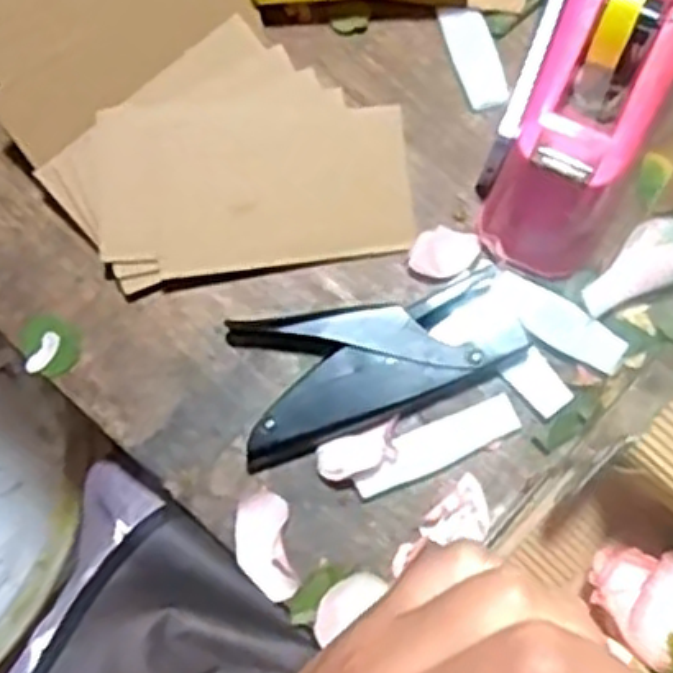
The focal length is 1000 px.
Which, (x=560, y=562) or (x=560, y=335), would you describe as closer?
(x=560, y=562)

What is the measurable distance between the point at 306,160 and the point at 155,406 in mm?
153

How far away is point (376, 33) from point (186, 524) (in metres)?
0.288

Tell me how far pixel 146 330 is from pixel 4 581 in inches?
31.33

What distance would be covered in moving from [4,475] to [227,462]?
2.709 feet

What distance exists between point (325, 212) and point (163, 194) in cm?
8.6

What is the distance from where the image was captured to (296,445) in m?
0.507

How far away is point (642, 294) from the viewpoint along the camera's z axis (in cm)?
50.5

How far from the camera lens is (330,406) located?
0.502 meters

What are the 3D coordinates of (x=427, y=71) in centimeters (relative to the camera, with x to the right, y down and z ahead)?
(5.1, -14.9, 55.4)

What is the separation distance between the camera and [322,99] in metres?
0.535

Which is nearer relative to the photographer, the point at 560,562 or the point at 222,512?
the point at 560,562

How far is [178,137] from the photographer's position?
528mm

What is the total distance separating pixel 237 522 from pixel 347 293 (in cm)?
13.3

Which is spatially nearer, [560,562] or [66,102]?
[560,562]

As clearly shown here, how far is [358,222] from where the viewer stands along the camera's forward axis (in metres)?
0.534

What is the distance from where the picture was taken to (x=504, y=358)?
51.0 centimetres

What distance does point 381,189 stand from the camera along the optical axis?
1.743 ft

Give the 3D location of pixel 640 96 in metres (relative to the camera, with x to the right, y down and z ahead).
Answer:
(0.148, -0.117, 0.473)

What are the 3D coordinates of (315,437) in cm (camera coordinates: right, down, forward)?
(-1.0, 5.1, 50.8)

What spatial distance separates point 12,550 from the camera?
1230 mm
